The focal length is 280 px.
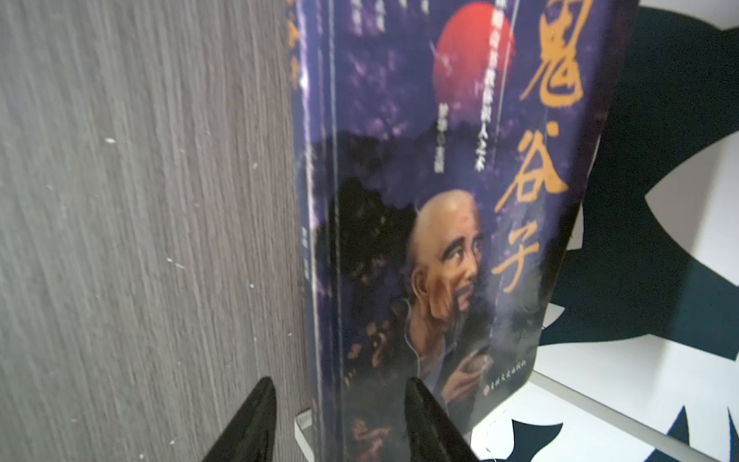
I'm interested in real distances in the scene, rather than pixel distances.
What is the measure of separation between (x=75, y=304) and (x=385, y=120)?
151 mm

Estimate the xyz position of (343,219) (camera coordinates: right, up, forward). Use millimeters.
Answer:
(-9, 3, 85)

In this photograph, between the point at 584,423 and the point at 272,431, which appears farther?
the point at 584,423

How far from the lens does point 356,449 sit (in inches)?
4.36

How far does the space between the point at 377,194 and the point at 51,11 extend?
0.460 feet

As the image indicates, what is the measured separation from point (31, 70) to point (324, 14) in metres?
0.119

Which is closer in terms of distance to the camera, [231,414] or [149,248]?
[149,248]

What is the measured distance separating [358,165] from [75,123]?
0.396 feet

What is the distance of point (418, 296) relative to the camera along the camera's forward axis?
11.2cm

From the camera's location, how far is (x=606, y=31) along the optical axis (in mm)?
132

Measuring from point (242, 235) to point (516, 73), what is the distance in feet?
0.481

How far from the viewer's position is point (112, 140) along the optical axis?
111 millimetres

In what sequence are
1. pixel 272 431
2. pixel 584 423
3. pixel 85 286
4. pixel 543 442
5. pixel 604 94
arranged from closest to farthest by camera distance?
pixel 272 431 → pixel 85 286 → pixel 604 94 → pixel 584 423 → pixel 543 442

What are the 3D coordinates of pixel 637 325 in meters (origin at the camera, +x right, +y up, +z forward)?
(0.249, -0.083, 0.285)

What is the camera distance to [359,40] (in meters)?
0.075

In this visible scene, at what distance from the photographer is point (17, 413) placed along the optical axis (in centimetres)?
10.4

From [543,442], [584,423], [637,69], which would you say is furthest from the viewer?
[543,442]

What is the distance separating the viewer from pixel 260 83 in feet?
0.479

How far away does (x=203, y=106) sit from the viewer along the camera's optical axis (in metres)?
0.131

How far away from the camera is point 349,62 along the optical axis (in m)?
0.075

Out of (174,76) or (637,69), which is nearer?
(174,76)

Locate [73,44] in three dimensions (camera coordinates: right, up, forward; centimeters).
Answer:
(-11.7, 7.0, 10.0)

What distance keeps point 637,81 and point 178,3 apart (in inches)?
13.82
